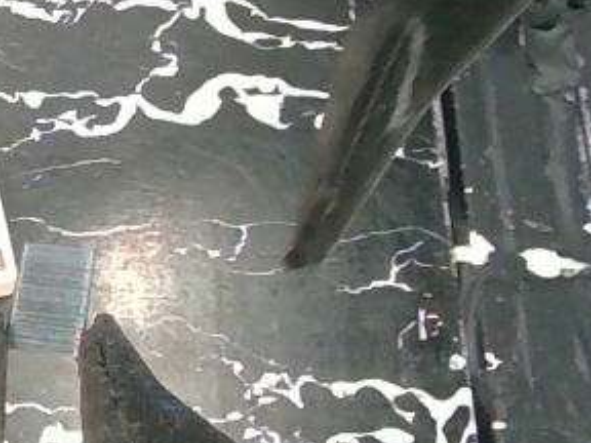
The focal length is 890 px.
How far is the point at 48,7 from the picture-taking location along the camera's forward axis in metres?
0.35

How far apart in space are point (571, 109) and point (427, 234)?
0.10m

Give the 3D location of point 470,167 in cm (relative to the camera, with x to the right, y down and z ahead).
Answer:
(7.2, -2.3, 41.4)

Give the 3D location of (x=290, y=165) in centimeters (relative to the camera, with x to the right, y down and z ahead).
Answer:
(-0.4, -2.3, 37.7)

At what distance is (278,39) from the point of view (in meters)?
0.39

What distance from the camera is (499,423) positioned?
38.1 centimetres

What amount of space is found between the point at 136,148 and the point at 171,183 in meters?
0.02

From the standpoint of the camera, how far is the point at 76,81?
0.35 metres

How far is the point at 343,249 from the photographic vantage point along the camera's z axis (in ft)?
1.23

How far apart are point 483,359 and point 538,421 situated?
31 mm

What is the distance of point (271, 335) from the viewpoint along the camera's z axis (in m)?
0.35

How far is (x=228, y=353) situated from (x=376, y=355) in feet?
0.20

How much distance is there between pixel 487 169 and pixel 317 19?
9.8 centimetres

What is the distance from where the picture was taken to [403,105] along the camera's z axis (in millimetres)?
120

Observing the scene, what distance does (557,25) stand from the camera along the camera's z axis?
45.3cm

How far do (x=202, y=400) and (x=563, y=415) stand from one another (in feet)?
0.50

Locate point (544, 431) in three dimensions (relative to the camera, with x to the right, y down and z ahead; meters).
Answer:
(0.095, 0.083, 0.388)

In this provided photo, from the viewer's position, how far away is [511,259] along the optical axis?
408mm
